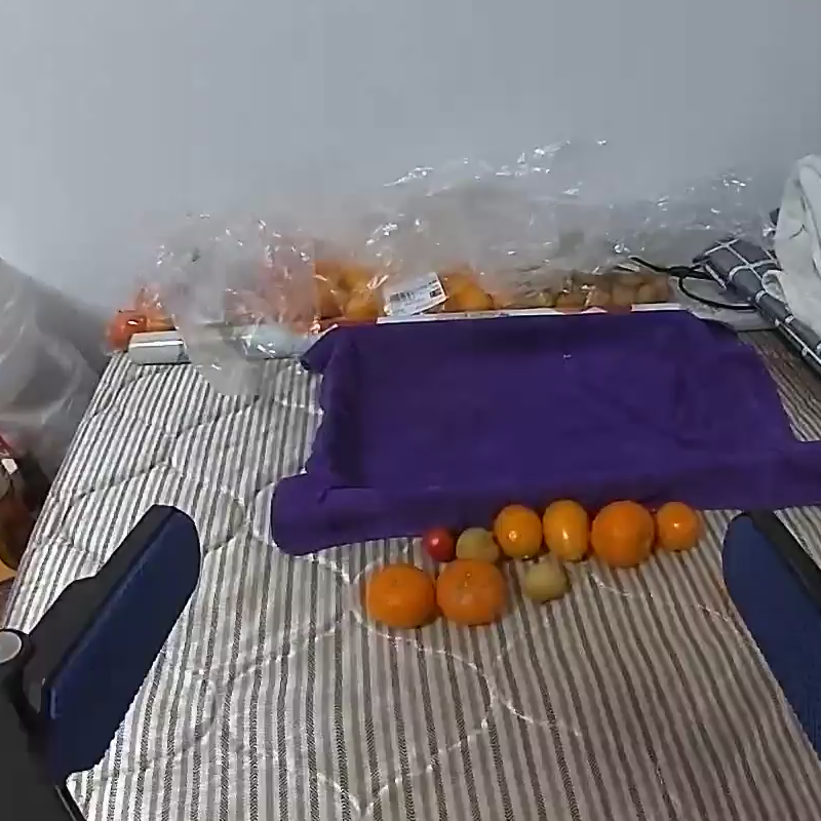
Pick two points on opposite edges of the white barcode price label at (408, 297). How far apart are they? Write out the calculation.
Physical span ≈ 6.0 cm
Opposite edges: (384, 304), (443, 288)
Span in the image = sqrt((443 - 384)^2 + (304 - 288)^2) = 61 px
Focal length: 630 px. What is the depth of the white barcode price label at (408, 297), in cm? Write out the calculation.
Distance from the camera = focal length * physical span / span in the image = 630 * 6.0 / 61 = 62.0 cm
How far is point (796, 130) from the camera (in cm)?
70.1
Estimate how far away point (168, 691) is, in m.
0.292
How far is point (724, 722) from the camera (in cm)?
27.4
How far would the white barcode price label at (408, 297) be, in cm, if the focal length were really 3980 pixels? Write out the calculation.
Distance from the camera = focal length * physical span / span in the image = 3980 * 6.0 / 61 = 391.5 cm
